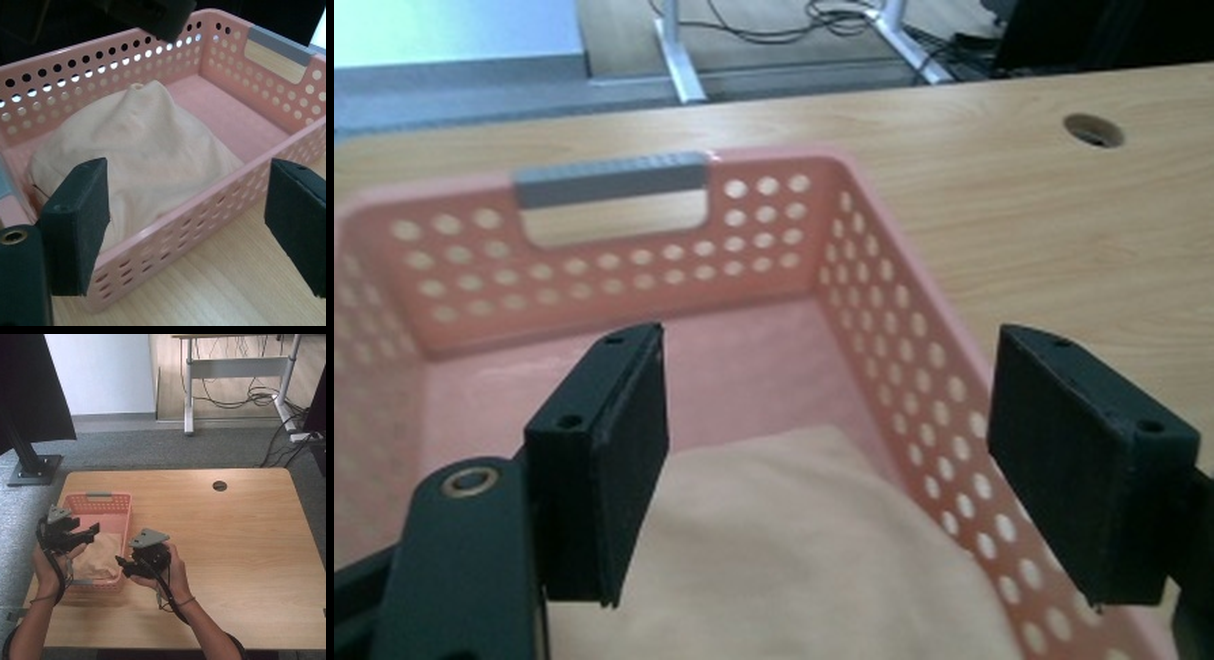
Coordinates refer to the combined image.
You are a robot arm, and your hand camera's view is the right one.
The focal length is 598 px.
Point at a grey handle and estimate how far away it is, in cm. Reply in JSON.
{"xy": [612, 179], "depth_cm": 24.4}
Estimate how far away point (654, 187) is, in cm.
25.2
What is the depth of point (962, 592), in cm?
18.7
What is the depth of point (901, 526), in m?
0.205
